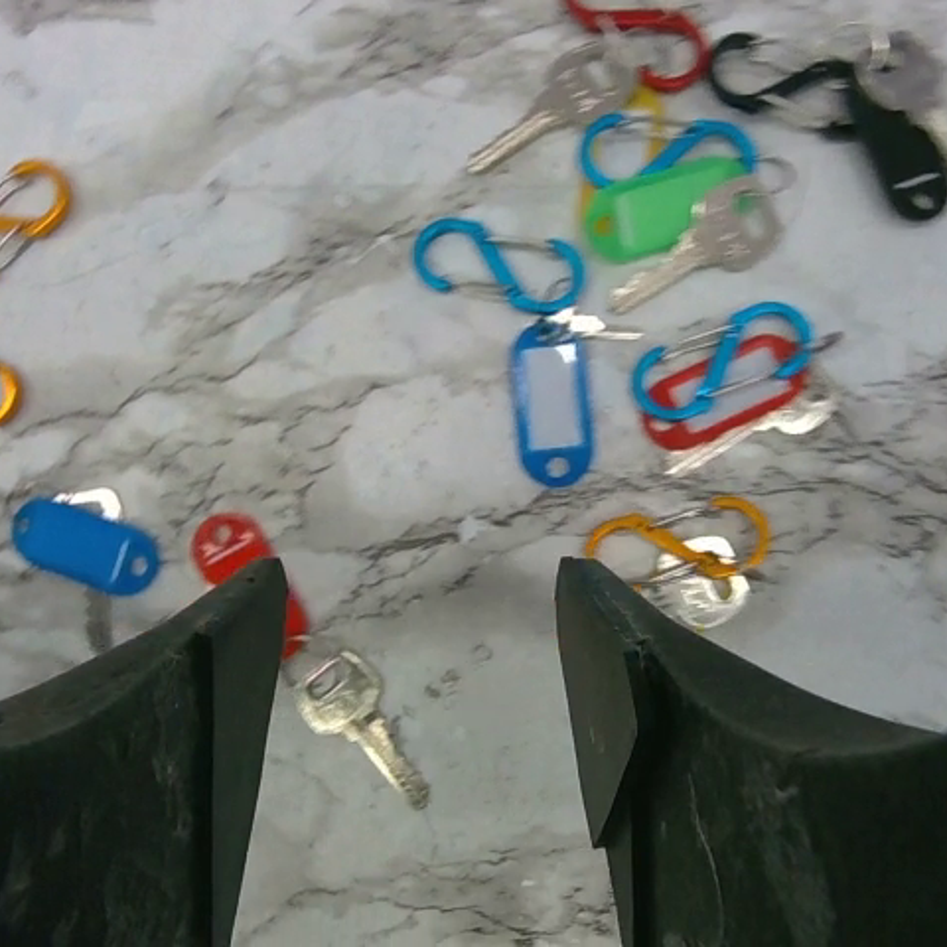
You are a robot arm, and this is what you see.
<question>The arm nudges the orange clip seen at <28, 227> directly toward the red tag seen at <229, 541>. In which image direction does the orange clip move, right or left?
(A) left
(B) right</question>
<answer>B</answer>
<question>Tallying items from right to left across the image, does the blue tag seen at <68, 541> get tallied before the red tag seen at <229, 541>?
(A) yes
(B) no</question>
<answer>B</answer>
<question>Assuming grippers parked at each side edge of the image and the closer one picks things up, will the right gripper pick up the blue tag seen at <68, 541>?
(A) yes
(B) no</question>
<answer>B</answer>
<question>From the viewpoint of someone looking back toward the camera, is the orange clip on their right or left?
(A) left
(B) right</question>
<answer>B</answer>
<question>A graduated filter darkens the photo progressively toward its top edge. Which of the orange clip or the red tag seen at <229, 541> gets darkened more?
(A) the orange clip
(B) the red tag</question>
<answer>A</answer>
